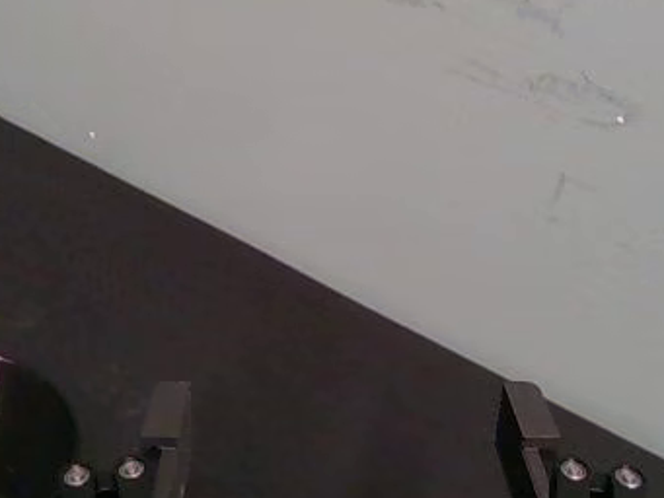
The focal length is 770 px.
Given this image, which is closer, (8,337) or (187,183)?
(8,337)

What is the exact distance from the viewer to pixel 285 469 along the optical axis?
323 mm

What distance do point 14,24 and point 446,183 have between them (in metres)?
0.267

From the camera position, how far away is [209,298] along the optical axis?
0.395 m

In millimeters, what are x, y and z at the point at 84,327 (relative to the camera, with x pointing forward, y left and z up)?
(346, 111, -35)

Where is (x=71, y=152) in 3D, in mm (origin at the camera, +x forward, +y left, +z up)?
(460, 159, 59)

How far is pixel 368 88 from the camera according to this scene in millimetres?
384

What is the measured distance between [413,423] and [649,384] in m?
0.131

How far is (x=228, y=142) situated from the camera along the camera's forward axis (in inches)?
16.66

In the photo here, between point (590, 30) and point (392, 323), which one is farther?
point (392, 323)

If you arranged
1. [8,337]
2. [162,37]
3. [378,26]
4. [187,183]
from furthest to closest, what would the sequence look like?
[187,183] → [162,37] → [378,26] → [8,337]

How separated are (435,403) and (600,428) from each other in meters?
0.099

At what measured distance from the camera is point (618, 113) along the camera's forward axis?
352mm

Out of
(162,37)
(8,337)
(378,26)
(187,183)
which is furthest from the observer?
(187,183)

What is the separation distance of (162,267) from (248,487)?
0.137m

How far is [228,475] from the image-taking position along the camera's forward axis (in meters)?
0.311

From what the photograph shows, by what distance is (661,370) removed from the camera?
40.1 centimetres

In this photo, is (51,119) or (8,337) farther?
(51,119)

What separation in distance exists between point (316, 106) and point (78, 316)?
15.7cm

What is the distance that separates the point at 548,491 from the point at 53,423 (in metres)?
0.154

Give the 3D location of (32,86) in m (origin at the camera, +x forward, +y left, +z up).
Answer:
(0.449, 0.180, 0.098)

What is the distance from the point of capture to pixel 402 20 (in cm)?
36.4

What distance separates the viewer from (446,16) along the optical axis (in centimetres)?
35.7
